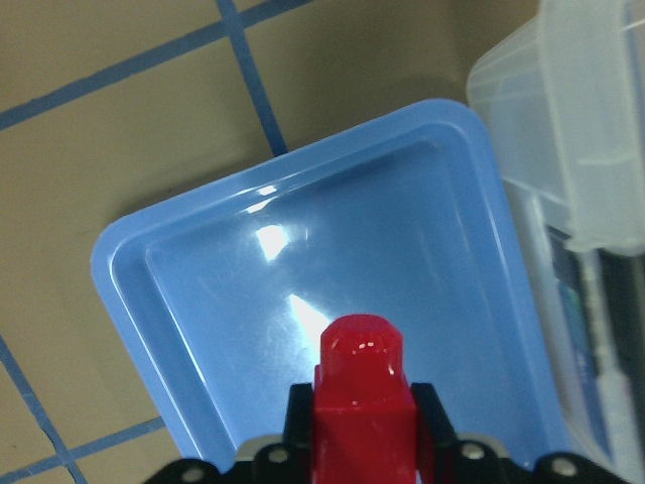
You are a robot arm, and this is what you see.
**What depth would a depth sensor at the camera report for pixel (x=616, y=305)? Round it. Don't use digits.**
Nineteen centimetres.

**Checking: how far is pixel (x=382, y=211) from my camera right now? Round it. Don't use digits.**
Thirty centimetres.

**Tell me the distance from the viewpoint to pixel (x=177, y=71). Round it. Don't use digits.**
Twenty-nine centimetres.

